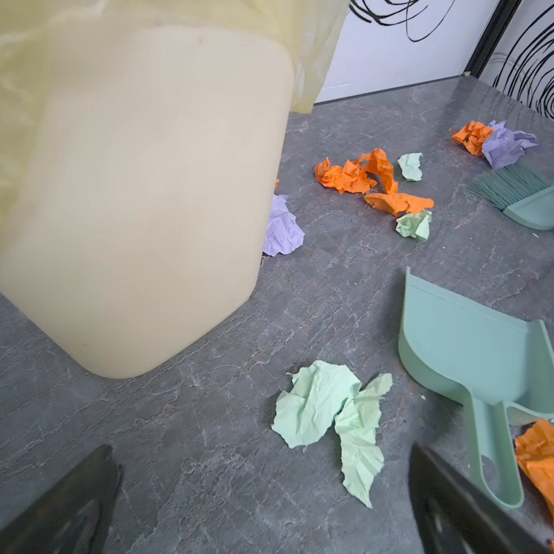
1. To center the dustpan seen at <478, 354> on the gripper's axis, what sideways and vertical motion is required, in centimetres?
Aligning the claw with the dustpan seen at <478, 354> in the gripper's own frame takes 21.5 cm right and 11.0 cm down.
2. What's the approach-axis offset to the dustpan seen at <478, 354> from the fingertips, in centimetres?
The remaining forward travel before the fingers are even with the dustpan seen at <478, 354> is 17.9 cm.
